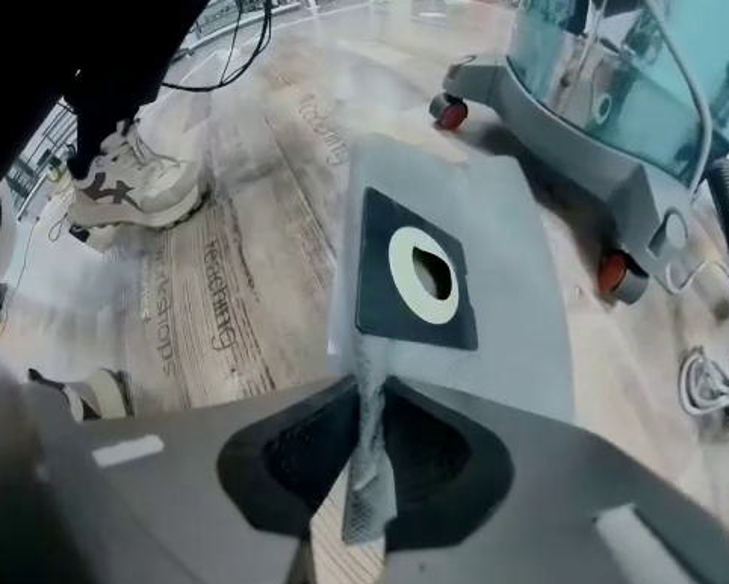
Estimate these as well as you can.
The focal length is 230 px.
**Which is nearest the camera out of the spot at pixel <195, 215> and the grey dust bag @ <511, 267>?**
the grey dust bag @ <511, 267>

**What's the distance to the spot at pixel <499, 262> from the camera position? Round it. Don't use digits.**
eighteen centimetres

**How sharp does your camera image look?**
Somewhat soft and blurry

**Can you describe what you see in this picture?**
My gripper is holding a pale grey dust bag with a dark square collar above a wood-look floor with words printed on it, with a person's shoes on the left and a wheeled grey and teal machine on the right.

